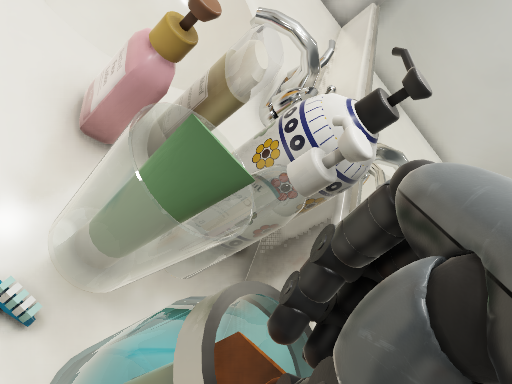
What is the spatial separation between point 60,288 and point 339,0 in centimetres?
107.7

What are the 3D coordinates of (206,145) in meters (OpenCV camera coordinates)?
(-0.026, -0.024, 0.221)

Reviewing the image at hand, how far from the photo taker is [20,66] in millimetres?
320

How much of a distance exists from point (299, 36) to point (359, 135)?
0.344 m

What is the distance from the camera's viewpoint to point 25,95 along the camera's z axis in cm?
31.1

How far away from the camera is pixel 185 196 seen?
0.776 ft

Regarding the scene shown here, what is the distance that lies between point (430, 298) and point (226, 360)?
115mm

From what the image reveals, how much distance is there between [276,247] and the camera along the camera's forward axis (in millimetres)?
392

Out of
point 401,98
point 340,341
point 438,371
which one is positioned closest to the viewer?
point 438,371

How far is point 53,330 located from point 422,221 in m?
0.227

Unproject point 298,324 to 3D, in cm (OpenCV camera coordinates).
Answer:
(1.7, 5.4, 17.3)

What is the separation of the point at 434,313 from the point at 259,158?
257 millimetres

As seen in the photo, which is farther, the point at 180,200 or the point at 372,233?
the point at 180,200

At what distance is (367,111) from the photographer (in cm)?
30.4

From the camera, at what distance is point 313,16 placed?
0.998 metres

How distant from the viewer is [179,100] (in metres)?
0.367

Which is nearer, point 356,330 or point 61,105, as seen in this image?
point 356,330

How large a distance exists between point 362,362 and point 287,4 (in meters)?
0.910

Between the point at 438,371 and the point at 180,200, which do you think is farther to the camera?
the point at 180,200

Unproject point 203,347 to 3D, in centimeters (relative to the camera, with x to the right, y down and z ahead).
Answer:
(-1.9, 5.7, 15.5)

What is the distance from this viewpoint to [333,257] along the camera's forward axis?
0.159 meters

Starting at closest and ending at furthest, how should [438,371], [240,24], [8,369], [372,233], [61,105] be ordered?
[438,371], [372,233], [8,369], [61,105], [240,24]

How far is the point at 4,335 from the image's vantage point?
9.01 inches
